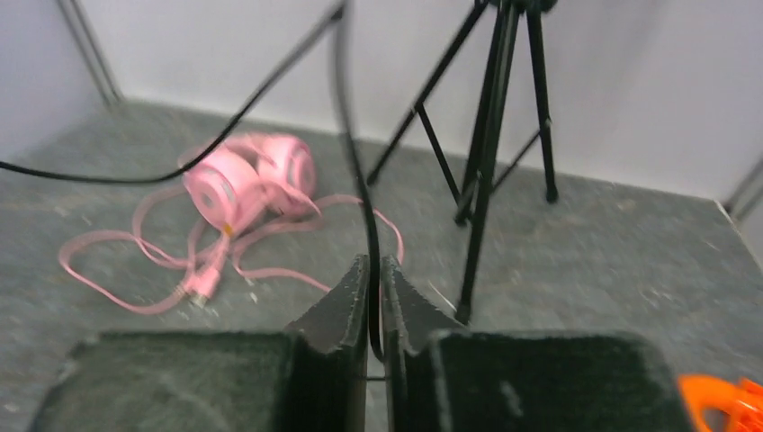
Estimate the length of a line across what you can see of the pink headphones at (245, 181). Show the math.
Real size ≈ 15.7 cm
Edges: (192, 197), (313, 162)
Apparent size = √((313 - 192)² + (197 - 162)²) = 126 px
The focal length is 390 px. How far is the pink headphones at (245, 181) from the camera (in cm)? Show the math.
Depth = focal length × real size / apparent size = 390 × 15.7 / 126 = 48.6 cm
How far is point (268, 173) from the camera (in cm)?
46.8
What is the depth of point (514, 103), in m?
0.613
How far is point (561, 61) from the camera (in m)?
0.554
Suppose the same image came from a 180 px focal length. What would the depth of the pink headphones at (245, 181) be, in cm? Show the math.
Depth = focal length × real size / apparent size = 180 × 15.7 / 126 = 22.4 cm
